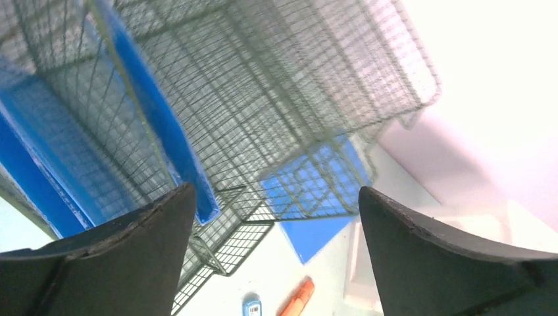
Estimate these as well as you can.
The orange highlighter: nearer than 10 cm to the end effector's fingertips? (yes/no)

No

